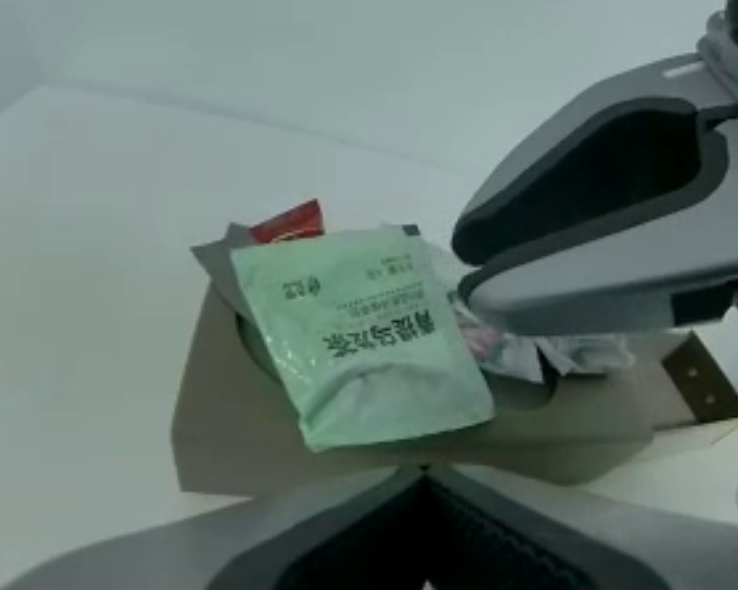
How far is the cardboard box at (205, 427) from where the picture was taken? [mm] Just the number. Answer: 130
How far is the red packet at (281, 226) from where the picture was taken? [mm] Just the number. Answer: 199
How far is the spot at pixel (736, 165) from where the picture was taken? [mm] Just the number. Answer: 76
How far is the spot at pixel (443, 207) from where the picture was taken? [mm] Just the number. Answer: 442
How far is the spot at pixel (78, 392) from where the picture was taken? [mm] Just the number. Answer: 185
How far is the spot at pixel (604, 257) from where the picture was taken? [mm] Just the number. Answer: 95
